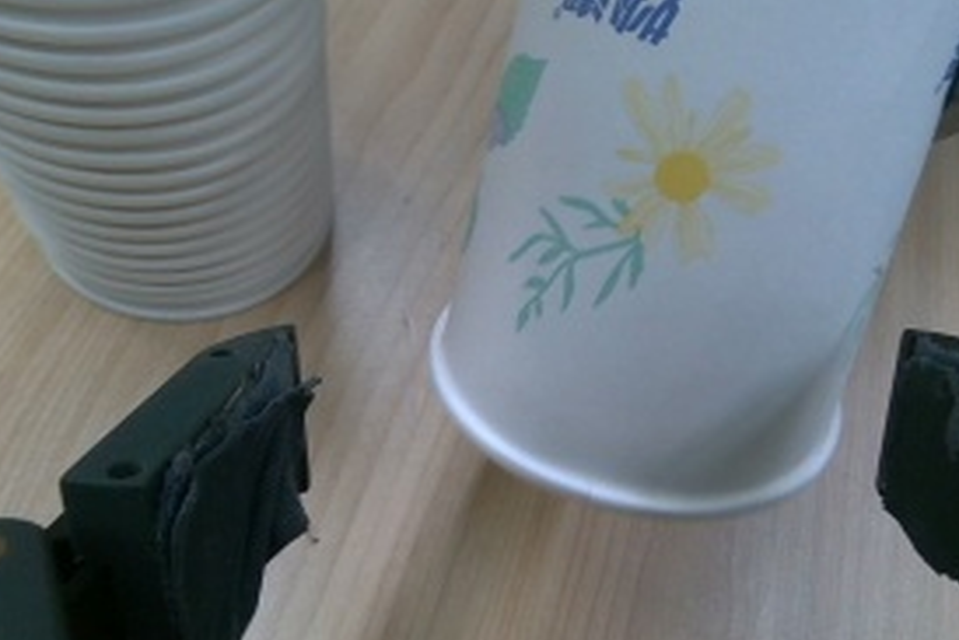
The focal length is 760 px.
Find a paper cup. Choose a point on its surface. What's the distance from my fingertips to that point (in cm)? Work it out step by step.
Where the fingertips would meet: at (585, 374), depth ≈ 11.2 cm
Paper cup: at (733, 71), depth ≈ 8.4 cm
Forward = object depth − fingertip depth = 8.4 − 11.2 = -2.8 cm
Right of the fingertips ≈ 1.4 cm
Down from the fingertips ≈ -3.4 cm
Total distance = √(forward² + right² + down²) = √((-2.8)² + 1.4² + (-3.4)²) = 4.6 cm
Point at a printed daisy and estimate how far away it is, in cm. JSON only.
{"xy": [701, 159], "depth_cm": 8.8}
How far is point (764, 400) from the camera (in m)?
0.10
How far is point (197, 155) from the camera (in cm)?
13.8
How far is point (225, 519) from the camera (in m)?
0.08
